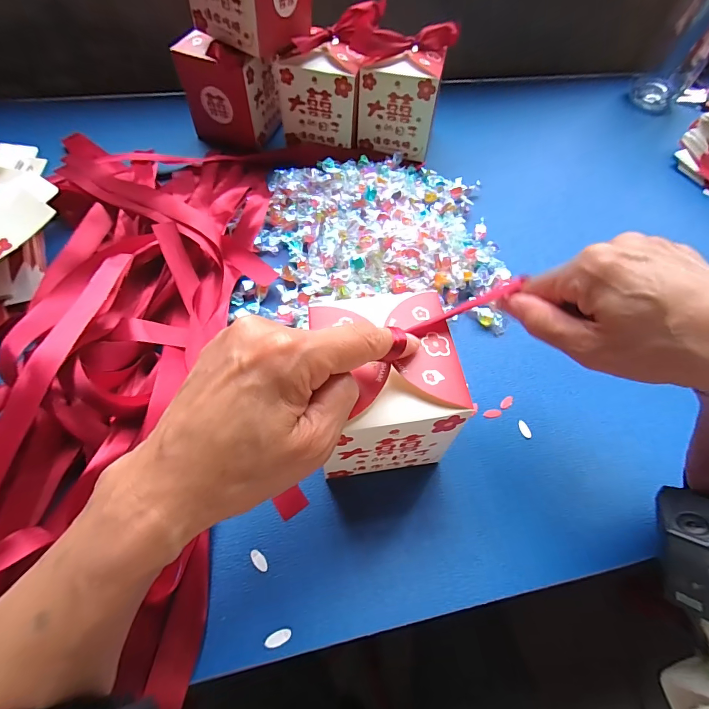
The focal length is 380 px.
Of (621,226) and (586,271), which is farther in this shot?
(621,226)

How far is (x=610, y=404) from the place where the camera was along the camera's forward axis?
29.1 centimetres

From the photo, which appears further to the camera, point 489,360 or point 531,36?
point 531,36

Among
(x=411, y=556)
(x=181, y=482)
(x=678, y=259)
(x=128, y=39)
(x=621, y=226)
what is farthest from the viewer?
(x=128, y=39)

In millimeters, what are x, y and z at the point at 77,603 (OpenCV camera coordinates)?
(-97, 87, 133)

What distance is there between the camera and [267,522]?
23.7 cm

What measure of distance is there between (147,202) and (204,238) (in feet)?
0.26

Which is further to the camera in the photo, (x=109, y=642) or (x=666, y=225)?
(x=666, y=225)

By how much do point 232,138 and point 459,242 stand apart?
0.29 meters

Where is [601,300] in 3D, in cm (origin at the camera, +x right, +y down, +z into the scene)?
(11.8, -2.6, 18.1)

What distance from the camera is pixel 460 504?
0.25 meters

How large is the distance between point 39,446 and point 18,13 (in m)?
0.53

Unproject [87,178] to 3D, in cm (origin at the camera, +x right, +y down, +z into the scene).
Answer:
(-25.6, -16.9, 36.5)

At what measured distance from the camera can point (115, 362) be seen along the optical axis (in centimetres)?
26.4

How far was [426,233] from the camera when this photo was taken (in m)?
0.32

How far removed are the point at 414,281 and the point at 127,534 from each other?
25.0cm

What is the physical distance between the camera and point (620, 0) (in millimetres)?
519

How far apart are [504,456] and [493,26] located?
63.3cm

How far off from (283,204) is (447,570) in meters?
0.34

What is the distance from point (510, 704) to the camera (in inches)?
16.98

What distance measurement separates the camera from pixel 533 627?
3.303ft

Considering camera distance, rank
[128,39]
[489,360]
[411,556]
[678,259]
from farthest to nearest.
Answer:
[128,39] > [489,360] > [411,556] > [678,259]

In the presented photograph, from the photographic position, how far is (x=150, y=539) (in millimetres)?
137
